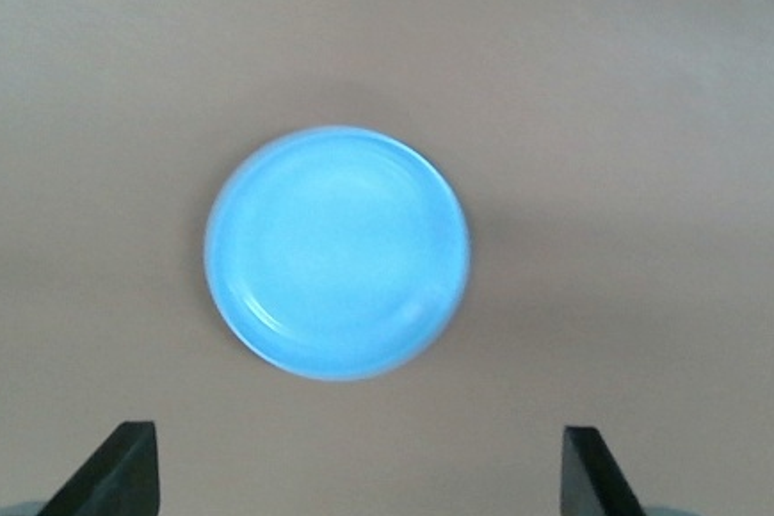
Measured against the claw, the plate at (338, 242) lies left.
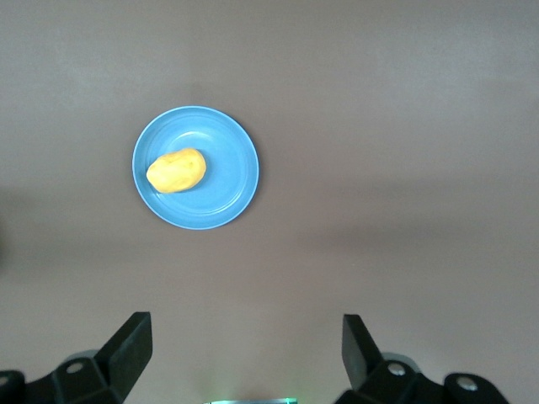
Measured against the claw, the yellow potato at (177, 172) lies left.
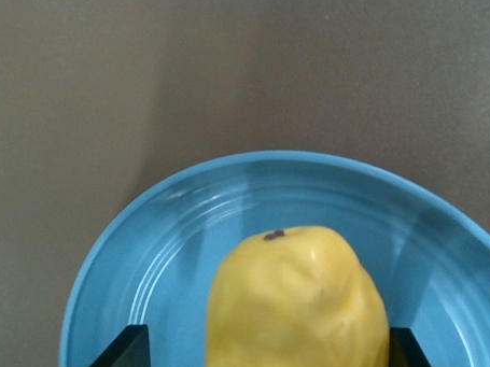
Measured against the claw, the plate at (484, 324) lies right.
